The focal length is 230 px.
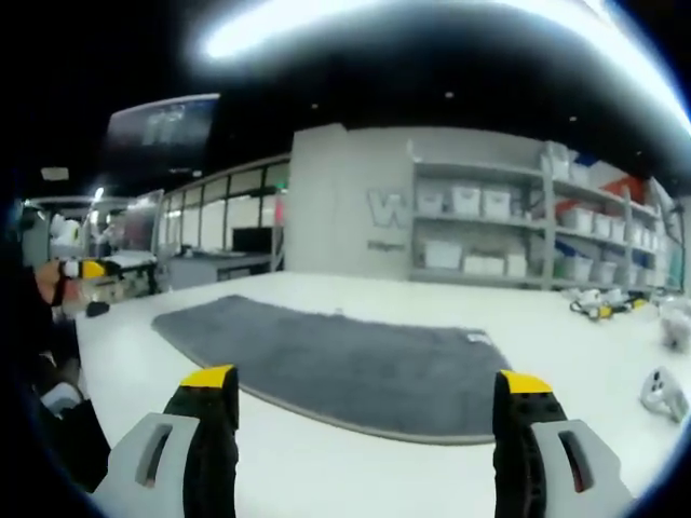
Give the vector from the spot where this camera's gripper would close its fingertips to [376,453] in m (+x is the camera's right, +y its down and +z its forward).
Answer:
(0.003, 0.113, 0.030)

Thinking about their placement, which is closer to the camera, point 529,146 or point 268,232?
point 529,146

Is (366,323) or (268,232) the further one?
(268,232)

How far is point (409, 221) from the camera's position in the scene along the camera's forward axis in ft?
8.34

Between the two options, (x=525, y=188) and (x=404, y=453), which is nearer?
(x=404, y=453)

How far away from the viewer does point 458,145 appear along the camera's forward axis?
97.46 inches

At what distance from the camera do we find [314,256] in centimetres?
301.5

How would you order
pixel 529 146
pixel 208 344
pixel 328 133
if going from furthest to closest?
pixel 328 133
pixel 529 146
pixel 208 344

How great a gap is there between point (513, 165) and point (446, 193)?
1207 mm

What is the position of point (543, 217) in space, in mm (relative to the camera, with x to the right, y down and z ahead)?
(2307, -656, 2153)

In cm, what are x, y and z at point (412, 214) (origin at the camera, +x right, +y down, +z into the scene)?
(52.0, -54.9, 219.2)

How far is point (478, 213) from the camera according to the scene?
1958 mm

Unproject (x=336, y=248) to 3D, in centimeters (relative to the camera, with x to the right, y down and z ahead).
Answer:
(-31.4, -26.6, 293.6)

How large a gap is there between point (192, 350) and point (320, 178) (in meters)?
2.99

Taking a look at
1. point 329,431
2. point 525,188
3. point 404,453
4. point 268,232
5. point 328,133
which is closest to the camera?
point 404,453

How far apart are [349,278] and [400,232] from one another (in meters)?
1.70

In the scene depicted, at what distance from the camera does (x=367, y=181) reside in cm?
277.2

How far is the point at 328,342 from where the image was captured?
0.41 m

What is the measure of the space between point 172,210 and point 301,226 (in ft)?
15.15

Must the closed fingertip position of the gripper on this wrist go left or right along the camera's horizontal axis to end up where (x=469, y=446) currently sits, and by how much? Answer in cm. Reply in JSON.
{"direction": "right", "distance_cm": 9.3}

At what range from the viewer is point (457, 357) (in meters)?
0.34

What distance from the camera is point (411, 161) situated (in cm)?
221.3

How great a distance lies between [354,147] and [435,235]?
1597 millimetres

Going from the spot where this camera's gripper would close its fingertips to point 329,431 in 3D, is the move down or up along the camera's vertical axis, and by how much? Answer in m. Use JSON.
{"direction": "down", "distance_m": 0.108}

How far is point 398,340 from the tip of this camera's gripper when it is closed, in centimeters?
31.4

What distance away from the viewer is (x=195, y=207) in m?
4.30

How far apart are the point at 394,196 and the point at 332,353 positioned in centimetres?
260.1
